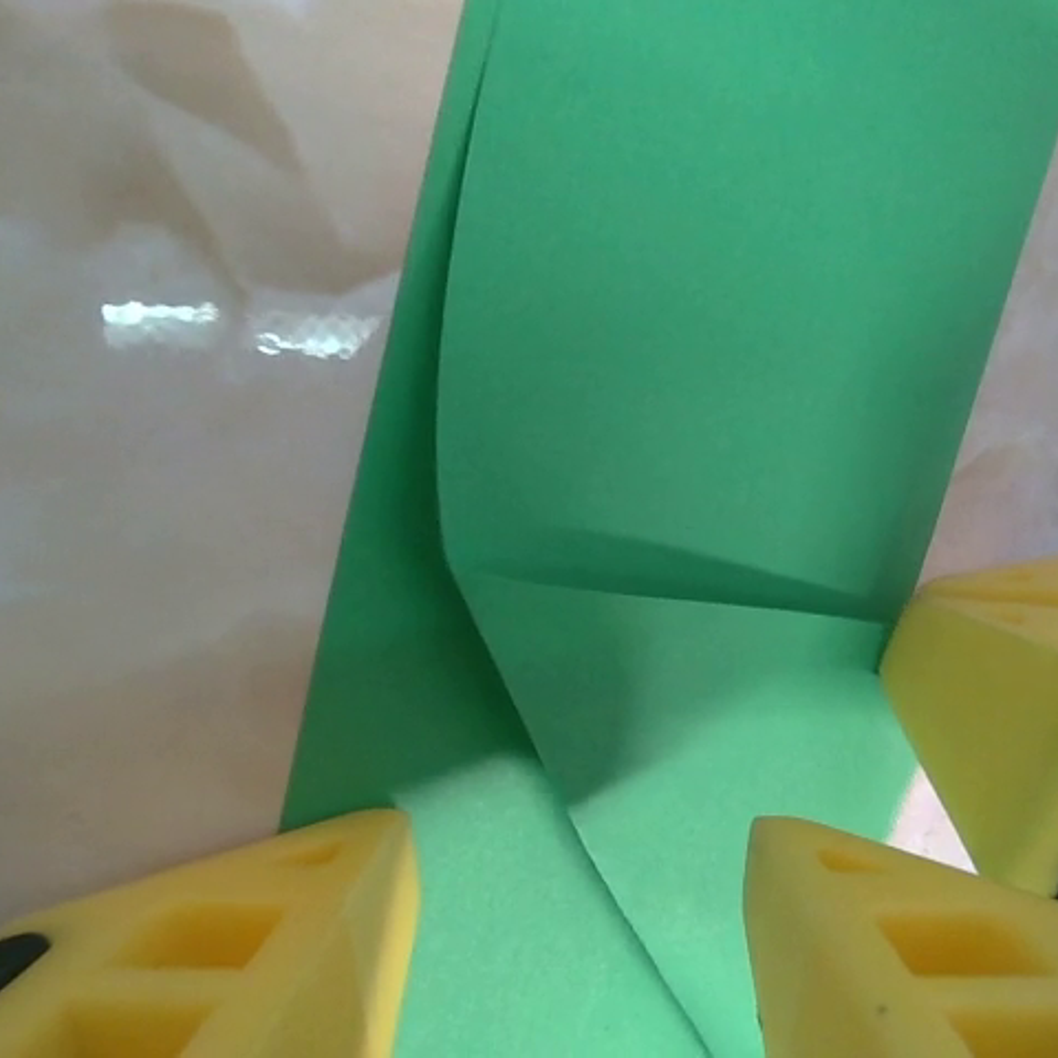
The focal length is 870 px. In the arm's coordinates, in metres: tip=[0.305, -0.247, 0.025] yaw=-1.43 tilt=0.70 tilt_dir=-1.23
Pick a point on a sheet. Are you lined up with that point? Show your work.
Sheet: at (765, 331)
Going straight down, the gripper lands at: (515, 799)
Offset right in the image ≈ 0.038 m
Offset up in the image ≈ 0.052 m
Image right, in the arm's axes = (cos(yaw), sin(yaw)) = (cos(-1.43), sin(-1.43)) = (0.140, -0.990)
Image up, in the arm's axes = (-sin(yaw), cos(yaw)) = (0.990, 0.140)
Move = offset right × image right + offset up × image up = 0.038 × (0.140, -0.990) + 0.052 × (0.990, 0.140) = (0.057, -0.030) m
Target = tip + move = (0.305, -0.247) + (0.057, -0.030) = (0.362, -0.277) m
Distance to move = √(0.057² + (-0.030)²) = 0.064 m
Lined up (within 0.02 m)? 0.064 ≥ 0.02, so no
